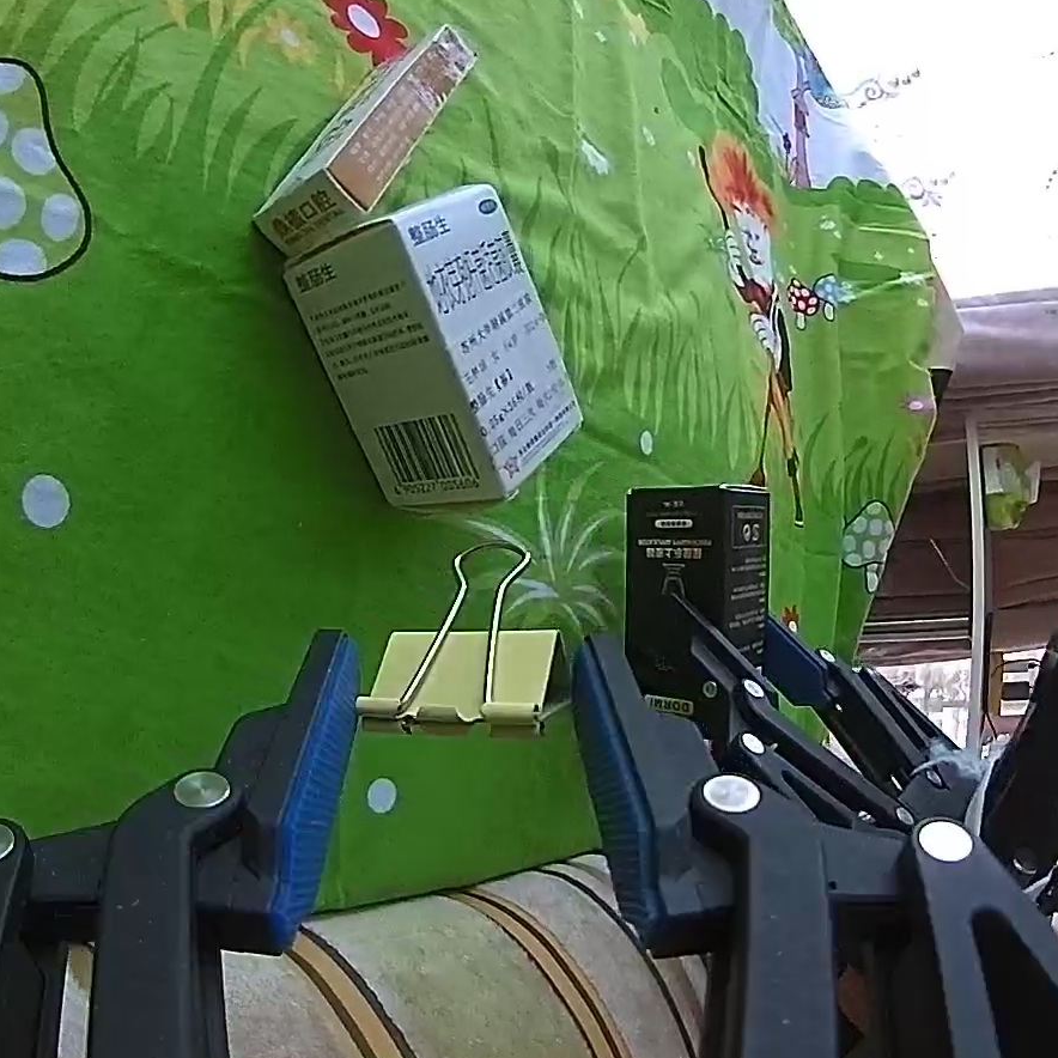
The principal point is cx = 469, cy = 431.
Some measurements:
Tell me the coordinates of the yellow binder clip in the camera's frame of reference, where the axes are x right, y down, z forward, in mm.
(-2, 38, 122)
